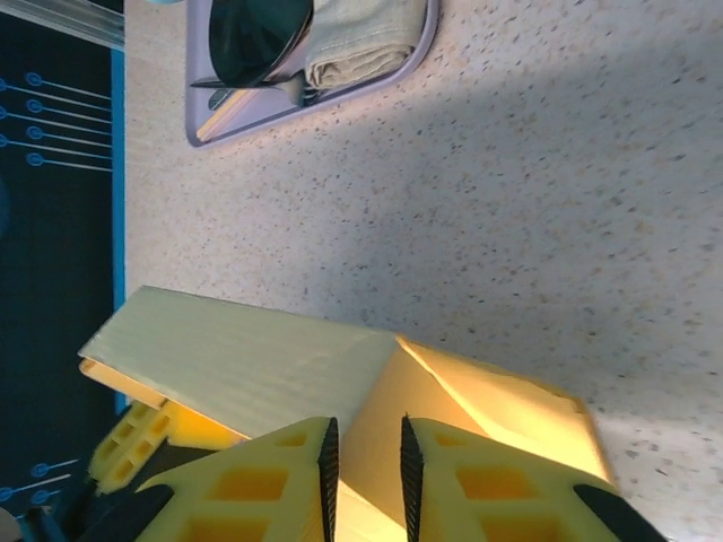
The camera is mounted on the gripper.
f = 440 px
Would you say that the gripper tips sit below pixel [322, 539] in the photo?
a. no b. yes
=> a. no
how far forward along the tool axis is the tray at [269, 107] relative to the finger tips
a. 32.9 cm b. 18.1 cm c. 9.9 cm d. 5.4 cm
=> a. 32.9 cm
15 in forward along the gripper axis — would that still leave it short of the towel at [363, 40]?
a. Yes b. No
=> b. No
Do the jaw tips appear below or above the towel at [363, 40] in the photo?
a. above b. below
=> b. below
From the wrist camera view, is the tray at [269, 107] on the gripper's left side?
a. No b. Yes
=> b. Yes
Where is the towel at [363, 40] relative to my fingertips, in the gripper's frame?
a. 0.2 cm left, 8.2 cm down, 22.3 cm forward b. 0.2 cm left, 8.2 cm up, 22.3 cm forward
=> b. 0.2 cm left, 8.2 cm up, 22.3 cm forward
